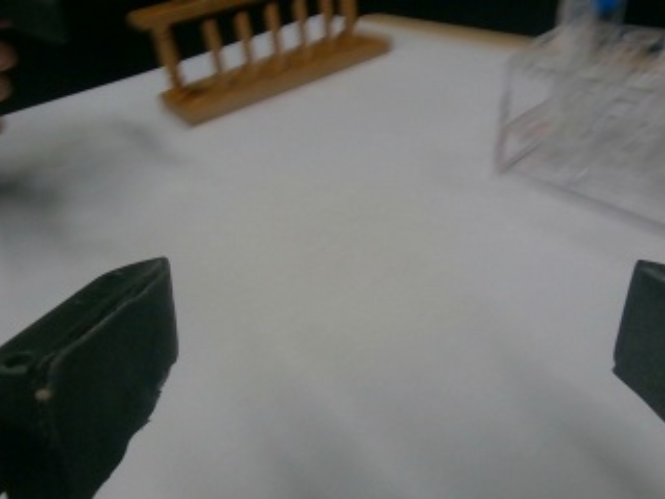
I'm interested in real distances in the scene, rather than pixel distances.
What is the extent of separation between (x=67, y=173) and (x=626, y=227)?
15.17 inches

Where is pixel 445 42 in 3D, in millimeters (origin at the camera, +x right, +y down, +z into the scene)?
(125, -229, 493)

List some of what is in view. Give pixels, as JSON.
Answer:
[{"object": "clear rack", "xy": [657, 125]}, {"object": "wooden rack", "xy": [262, 53]}]

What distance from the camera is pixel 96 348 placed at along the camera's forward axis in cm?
6.4

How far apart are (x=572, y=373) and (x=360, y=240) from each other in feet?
0.400

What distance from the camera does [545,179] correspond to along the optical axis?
264 mm

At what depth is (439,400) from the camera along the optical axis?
168 mm

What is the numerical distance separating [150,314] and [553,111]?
0.235 meters

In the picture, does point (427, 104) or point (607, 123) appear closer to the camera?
point (607, 123)

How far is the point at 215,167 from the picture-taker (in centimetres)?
33.6

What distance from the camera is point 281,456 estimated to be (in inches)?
6.29

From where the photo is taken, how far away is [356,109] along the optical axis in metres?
0.385

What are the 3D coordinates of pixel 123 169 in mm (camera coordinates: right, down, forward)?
(-161, -62, 353)

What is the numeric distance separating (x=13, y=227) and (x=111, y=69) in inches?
13.77

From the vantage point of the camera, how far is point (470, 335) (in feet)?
0.618

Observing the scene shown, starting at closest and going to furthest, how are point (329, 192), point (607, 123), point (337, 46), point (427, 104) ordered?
point (607, 123) → point (329, 192) → point (427, 104) → point (337, 46)

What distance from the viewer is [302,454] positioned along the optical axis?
0.159m

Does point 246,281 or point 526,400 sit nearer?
point 526,400
